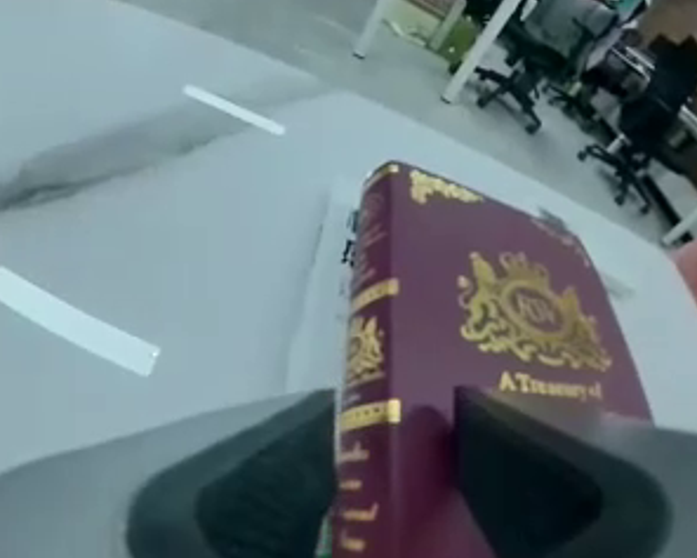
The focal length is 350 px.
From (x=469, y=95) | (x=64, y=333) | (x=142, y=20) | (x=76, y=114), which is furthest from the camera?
(x=469, y=95)

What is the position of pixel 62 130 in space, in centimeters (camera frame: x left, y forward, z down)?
(17.4, 17.4, -8.1)

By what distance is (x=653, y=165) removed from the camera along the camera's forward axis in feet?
8.76

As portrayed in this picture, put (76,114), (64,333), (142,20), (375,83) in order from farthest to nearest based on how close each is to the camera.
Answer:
1. (375,83)
2. (142,20)
3. (76,114)
4. (64,333)

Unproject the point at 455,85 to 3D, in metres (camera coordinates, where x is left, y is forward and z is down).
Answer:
(-0.503, 1.480, -0.916)

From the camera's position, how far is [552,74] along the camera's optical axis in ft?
5.20

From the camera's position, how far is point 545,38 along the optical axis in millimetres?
1594

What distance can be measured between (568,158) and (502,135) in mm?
662

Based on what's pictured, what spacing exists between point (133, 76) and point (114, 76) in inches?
0.54

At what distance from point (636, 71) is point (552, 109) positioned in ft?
3.33

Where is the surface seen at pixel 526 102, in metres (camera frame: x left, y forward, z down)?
(-1.067, 1.804, -1.051)

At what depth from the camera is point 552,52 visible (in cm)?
149.1

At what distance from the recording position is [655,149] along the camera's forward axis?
64.98 inches

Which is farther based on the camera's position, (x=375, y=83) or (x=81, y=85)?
(x=375, y=83)

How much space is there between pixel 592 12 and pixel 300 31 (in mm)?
1605

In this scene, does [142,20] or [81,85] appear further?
[142,20]

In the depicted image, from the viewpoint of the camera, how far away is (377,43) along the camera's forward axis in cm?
172.6

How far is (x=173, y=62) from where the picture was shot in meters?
0.24

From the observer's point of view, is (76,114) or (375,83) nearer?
(76,114)

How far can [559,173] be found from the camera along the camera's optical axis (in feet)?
5.63

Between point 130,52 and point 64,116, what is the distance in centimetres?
9.3

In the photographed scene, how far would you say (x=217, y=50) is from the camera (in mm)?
272

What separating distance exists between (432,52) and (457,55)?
185 millimetres
